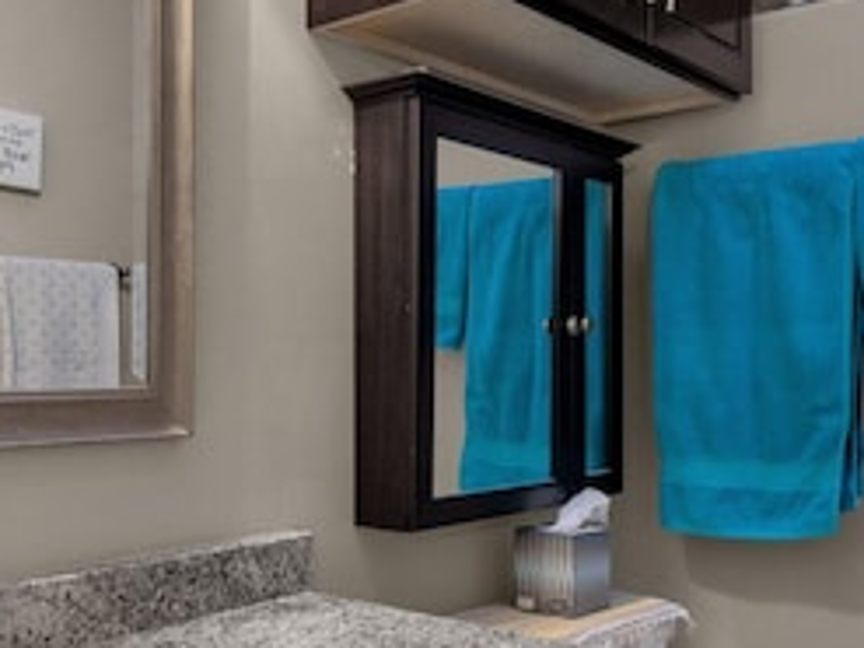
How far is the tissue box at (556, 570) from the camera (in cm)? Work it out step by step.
Edges: (513, 569), (612, 569)
Physical size ~ 16.7 cm
Size in pixels = 612 - 513 = 99 px
Focal length ~ 1010 px
Distance = focal length * physical size / size in pixels = 1010 * 16.7 / 99 = 170.4 cm
